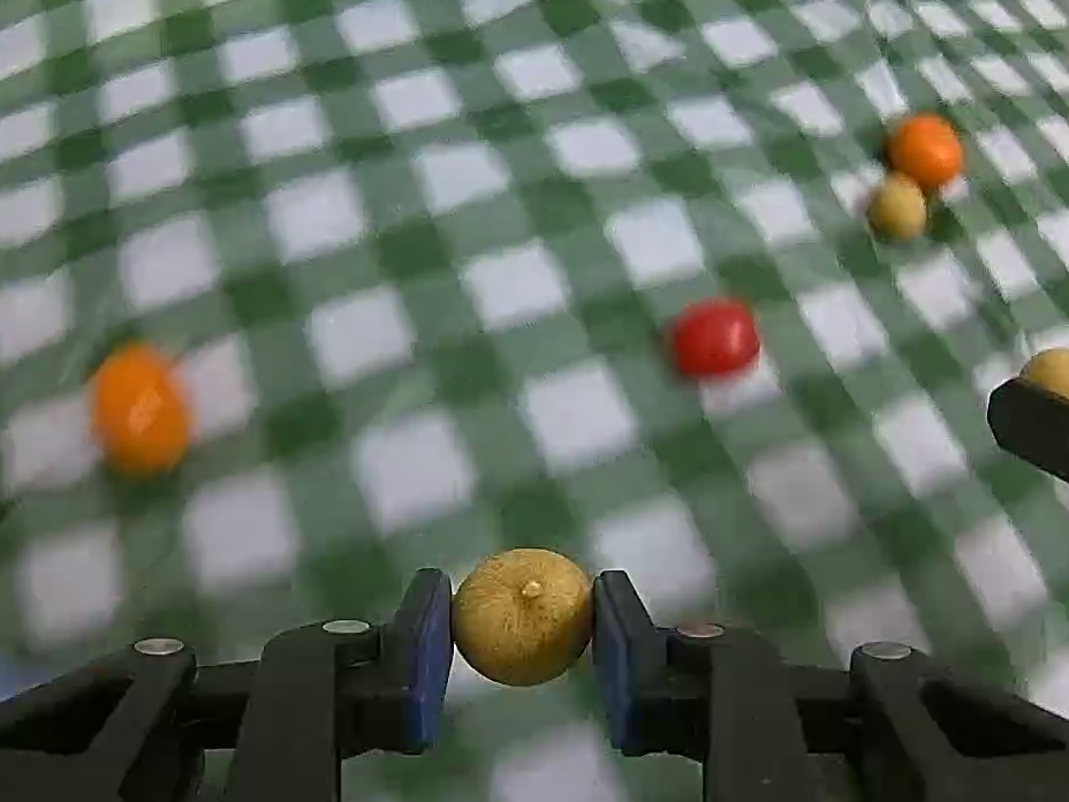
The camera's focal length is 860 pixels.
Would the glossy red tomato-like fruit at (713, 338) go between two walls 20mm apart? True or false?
False.

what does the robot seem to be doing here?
picking up small fruit-like objects

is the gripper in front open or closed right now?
It's closed on a round yellowish-brown object.

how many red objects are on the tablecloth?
There is one red object.

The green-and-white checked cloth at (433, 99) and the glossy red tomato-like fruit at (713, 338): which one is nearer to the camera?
The glossy red tomato-like fruit.

